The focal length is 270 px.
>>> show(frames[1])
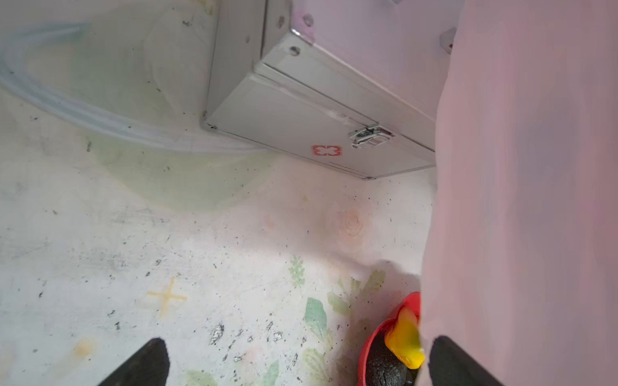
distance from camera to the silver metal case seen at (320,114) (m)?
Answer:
0.221 m
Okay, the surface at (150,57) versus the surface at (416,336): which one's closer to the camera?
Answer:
The surface at (150,57)
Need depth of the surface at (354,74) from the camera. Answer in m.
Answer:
0.173 m
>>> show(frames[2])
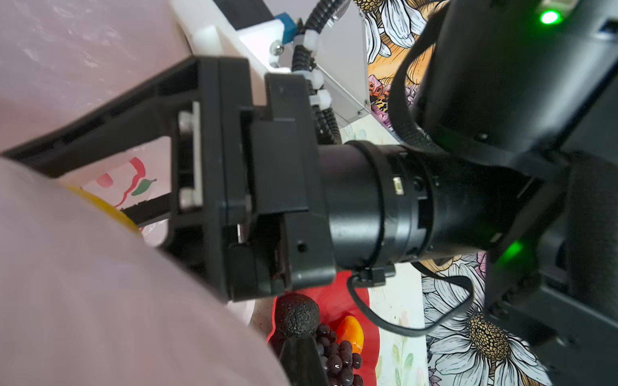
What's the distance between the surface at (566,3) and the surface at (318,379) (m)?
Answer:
0.108 m
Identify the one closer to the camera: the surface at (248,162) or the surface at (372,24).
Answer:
The surface at (248,162)
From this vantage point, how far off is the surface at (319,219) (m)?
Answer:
0.081 m
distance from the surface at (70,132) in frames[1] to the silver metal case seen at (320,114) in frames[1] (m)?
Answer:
0.191 m
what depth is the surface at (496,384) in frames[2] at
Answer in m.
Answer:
0.632 m
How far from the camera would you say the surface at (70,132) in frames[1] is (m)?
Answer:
0.201 m
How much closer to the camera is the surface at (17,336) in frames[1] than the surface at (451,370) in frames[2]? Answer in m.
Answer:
0.522 m
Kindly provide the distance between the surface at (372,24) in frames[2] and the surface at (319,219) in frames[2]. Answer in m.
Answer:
0.630 m
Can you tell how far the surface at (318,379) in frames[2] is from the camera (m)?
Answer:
0.073 m
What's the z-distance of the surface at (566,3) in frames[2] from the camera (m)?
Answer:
0.067 m
